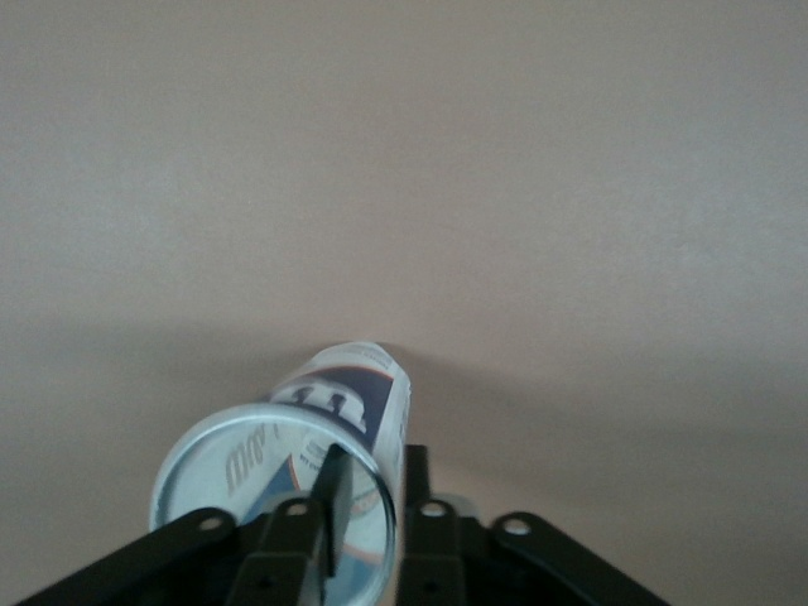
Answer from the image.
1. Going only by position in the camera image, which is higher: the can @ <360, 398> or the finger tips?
the can @ <360, 398>
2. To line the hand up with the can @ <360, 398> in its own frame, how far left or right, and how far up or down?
0.3 in to the left and 0.9 in up
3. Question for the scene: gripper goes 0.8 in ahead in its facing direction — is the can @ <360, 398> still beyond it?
yes
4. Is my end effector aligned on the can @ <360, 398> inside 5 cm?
yes
